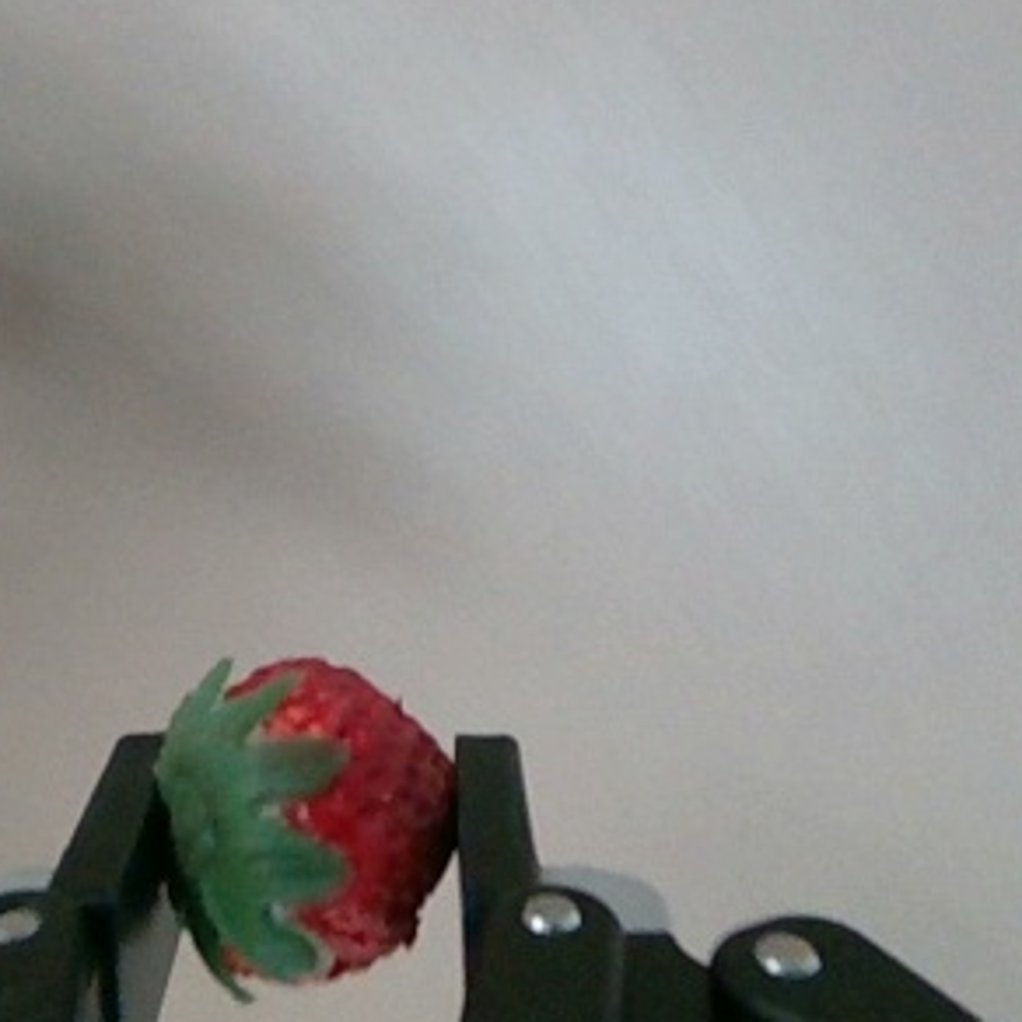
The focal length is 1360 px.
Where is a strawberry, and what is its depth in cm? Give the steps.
Location: (309, 796)
Endpoints: (288, 660), (336, 975)
Size in the image = sqrt((336 - 288)**2 + (975 - 660)**2) = 319 px
Physical size ~ 3.1 cm
Distance = focal length * physical size / size in the image = 1360 * 3.1 / 319 = 13.2 cm
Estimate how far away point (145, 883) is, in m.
0.138
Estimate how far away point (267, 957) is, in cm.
13.3
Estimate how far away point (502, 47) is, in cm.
31.7
